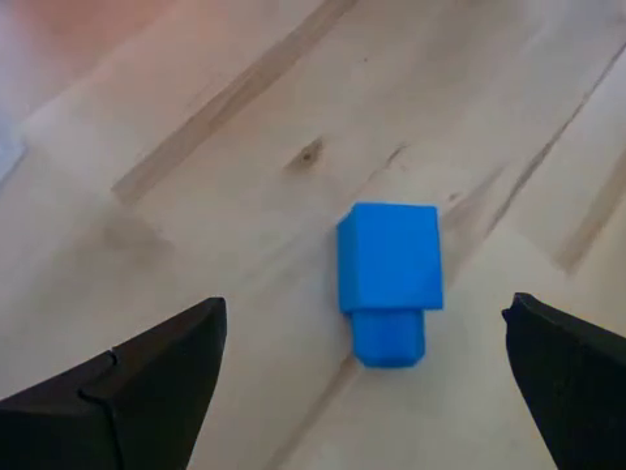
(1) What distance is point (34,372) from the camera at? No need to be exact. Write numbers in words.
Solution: One hundred fifty-three millimetres
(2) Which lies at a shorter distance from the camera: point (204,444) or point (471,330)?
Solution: Point (204,444)
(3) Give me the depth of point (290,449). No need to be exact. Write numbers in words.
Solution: One hundred fifty-nine millimetres
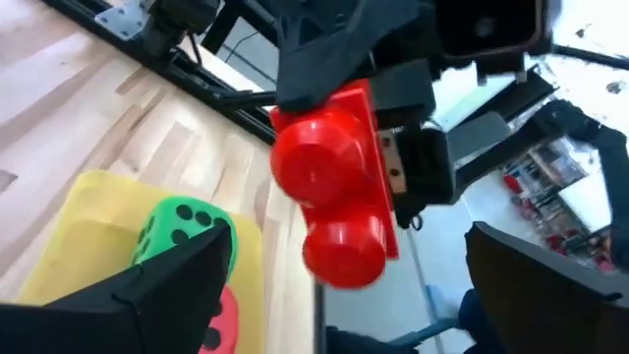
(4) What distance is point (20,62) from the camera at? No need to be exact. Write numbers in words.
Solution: Three hundred seventy-four millimetres
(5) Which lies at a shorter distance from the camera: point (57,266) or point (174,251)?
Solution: Point (174,251)
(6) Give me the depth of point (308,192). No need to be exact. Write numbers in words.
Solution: Ninety-three millimetres
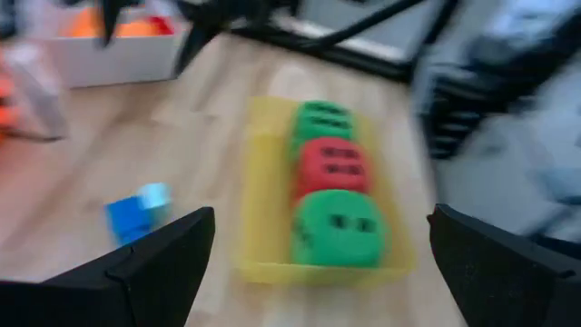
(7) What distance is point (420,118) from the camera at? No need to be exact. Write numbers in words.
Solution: Six hundred nineteen millimetres
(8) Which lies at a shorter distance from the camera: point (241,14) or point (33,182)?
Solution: Point (241,14)
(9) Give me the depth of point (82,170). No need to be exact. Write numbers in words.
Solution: Three hundred fifty-five millimetres
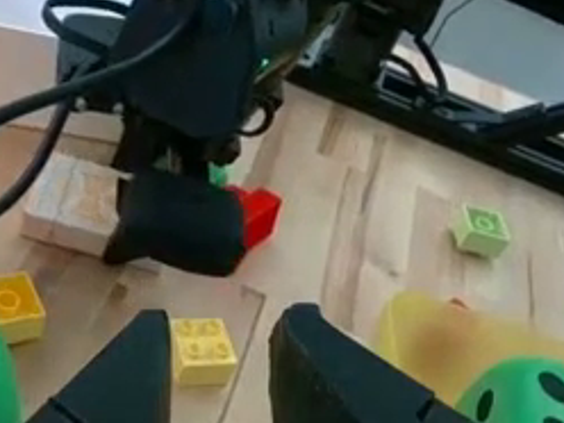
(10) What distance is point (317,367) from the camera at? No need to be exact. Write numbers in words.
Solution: Eighty-four millimetres
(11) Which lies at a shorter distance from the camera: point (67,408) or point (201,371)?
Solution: Point (67,408)
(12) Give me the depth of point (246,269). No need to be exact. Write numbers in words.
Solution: Four hundred eighty-eight millimetres
